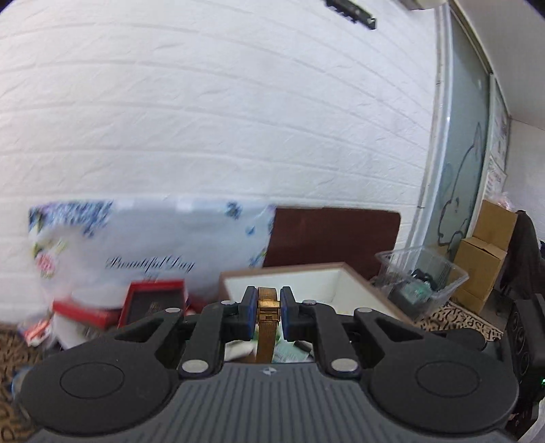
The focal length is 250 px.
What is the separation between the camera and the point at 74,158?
0.320 metres

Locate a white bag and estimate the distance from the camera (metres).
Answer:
(149, 238), 0.415 metres

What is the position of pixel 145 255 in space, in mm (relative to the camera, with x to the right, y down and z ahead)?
(-224, 46, 423)

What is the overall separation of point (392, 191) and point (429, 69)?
54.6cm

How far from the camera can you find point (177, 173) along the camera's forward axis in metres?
0.427

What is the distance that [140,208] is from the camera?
1.279 feet

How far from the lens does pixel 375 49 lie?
0.538 meters

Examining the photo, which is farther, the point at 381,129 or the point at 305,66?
the point at 381,129

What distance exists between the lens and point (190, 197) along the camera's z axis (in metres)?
0.449

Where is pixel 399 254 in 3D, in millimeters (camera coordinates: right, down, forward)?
(401, 74, 706)

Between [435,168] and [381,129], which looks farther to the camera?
[435,168]

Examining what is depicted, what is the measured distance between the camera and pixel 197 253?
470 millimetres

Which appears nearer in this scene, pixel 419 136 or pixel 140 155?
pixel 140 155

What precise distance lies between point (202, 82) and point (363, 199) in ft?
1.749

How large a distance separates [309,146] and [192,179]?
272 millimetres

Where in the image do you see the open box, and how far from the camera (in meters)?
(290,276), 0.537 meters

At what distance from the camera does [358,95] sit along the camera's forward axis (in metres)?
0.566

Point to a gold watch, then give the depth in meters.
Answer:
[267,320], 0.119 meters

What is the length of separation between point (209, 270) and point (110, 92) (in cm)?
38.6

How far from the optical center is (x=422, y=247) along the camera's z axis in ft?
2.573
